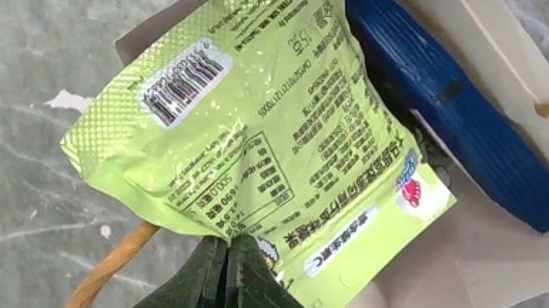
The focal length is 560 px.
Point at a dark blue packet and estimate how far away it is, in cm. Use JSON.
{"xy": [418, 66], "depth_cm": 17.9}
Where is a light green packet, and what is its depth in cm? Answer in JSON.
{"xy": [247, 126], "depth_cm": 13.5}
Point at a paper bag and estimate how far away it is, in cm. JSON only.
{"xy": [478, 261], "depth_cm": 20.0}
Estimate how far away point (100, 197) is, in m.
0.361
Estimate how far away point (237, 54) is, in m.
0.135
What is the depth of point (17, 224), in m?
0.358
